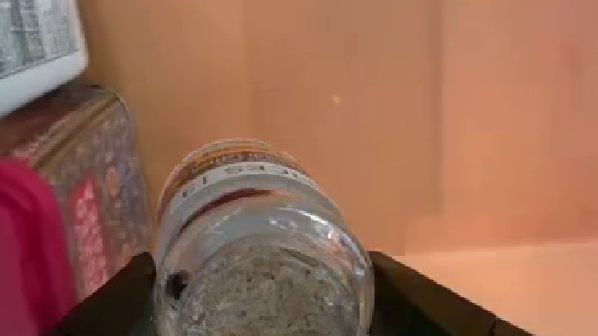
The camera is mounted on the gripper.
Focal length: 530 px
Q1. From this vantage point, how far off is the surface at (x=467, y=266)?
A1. 0.186 metres.

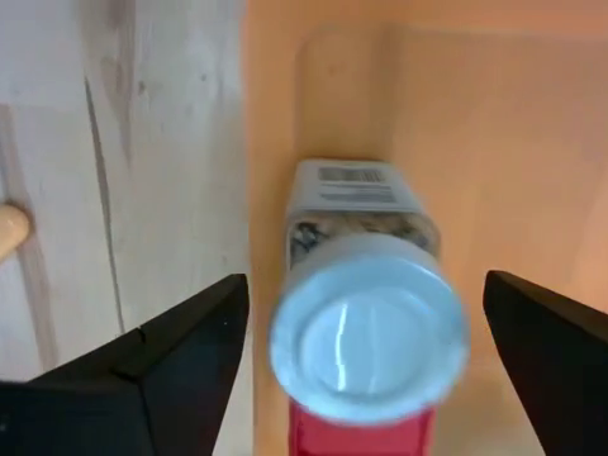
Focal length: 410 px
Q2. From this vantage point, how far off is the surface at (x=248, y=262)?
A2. 0.206 metres.

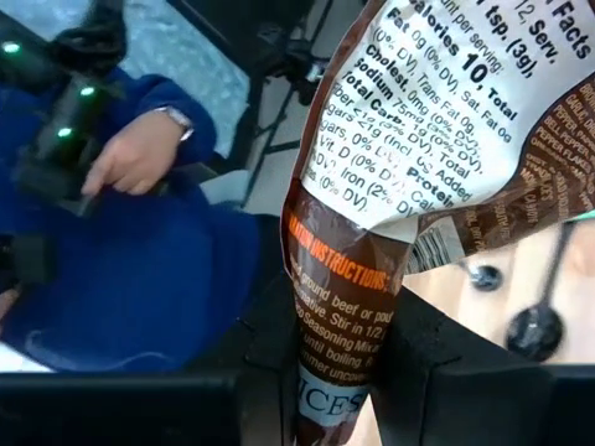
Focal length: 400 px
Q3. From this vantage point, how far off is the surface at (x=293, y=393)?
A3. 0.079 metres.

